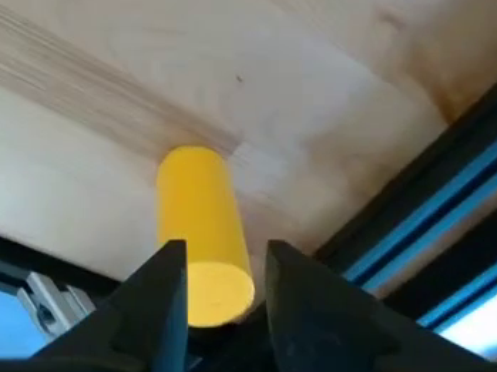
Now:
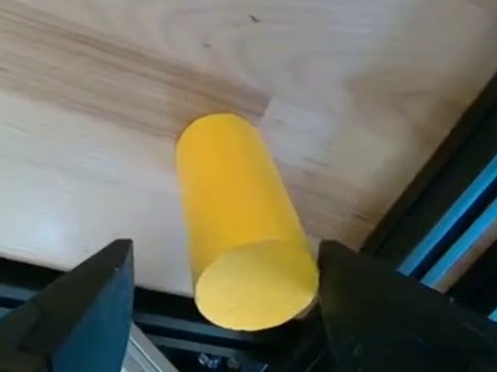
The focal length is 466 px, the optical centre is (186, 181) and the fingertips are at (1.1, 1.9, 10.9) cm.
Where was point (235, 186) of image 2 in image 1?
[202, 212]
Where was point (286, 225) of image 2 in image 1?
[236, 250]
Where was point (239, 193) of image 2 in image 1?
[204, 218]
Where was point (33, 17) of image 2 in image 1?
[56, 44]
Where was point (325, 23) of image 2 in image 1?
[295, 93]
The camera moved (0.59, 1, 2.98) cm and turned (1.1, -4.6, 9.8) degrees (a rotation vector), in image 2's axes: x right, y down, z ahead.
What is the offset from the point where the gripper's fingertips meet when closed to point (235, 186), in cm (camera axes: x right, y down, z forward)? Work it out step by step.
Same point in image 1: (202, 212)
Lens distortion: small
Without the rotation = (202, 212) rotated by (-1.1, 4.6, -9.8) degrees = (245, 215)
Disparity in y = 215 - 186 = 29 px
Pixels from centre = 215 - 181 = 34 px
Depth = (focal length * move down - pixels from centre * move ahead) / disparity = (466 * 1 - 34 * 2.98) / 29 = (466 - 101.32) / 29 = 364.68 / 29 = 12.6 cm
Right of the camera = (x - centre x) * depth / focal length = (235 - 186) * 12.6 / 466 = 1.3 cm
Down from the camera = (y - centre y) * depth / focal length = (186 - 181) * 12.6 / 466 = 0.1 cm
From the fingertips = (right, down, depth) - fingertips = (1.3, 0.1, 12.6) - (1.1, 1.9, 10.9) = (0.2, -1.8, 1.7) cm
Between the fingers? no
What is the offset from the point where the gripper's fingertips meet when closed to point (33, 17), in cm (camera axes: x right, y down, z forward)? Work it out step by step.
Same point in image 1: (56, 44)
Lens distortion: small
Without the rotation = (56, 44) rotated by (-1.1, 4.6, -9.8) degrees = (76, 77)
Disparity in y = 77 - 17 = 60 px
Pixels from centre = 77 - 181 = -104 px
Depth = (focal length * move down - pixels from centre * move ahead) / disparity = (466 * 1 - (-104) * 2.98) / 60 = (466 - (-309.92)) / 60 = 775.92 / 60 = 12.9 cm
Right of the camera = (x - centre x) * depth / focal length = (33 - 186) * 12.9 / 466 = -4.2 cm
Down from the camera = (y - centre y) * depth / focal length = (17 - 181) * 12.9 / 466 = -4.5 cm
From the fingertips = (right, down, depth) - fingertips = (-4.2, -4.5, 12.9) - (1.1, 1.9, 10.9) = (-5.3, -6.4, 2.0) cm
Between the fingers? no
